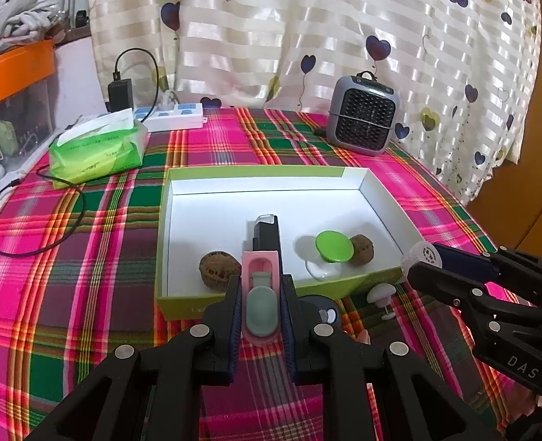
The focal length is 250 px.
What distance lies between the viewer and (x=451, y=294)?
0.107 m

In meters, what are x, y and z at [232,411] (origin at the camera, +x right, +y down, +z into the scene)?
(-0.023, 0.121, 0.121)

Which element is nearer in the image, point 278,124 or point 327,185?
point 327,185

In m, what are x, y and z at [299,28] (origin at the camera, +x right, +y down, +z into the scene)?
(0.062, -0.377, 0.376)

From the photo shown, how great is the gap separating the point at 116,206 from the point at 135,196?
0.025 meters

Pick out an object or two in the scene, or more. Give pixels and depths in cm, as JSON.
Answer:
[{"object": "green disc", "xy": [334, 246], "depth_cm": 19.8}, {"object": "bottle", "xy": [422, 256], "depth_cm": 13.9}, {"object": "power strip", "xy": [176, 116], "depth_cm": 37.4}, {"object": "grey heater", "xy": [364, 120], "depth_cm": 37.3}, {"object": "white knob", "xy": [381, 293], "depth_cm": 18.2}, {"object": "pink case", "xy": [260, 300], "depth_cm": 10.7}]

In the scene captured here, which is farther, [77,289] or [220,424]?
[77,289]

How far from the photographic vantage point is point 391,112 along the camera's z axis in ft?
1.163

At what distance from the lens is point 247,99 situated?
0.496m

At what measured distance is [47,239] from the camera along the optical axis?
180 millimetres

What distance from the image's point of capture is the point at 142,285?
0.175 metres

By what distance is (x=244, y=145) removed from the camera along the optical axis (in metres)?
0.372

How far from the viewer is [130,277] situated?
17.7cm

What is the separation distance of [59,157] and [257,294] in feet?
1.040

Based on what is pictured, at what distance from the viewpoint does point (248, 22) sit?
364 mm

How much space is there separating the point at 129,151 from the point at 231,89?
0.985ft

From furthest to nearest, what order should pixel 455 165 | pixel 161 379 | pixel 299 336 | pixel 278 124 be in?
pixel 455 165 → pixel 278 124 → pixel 299 336 → pixel 161 379

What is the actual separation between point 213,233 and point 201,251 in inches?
0.96
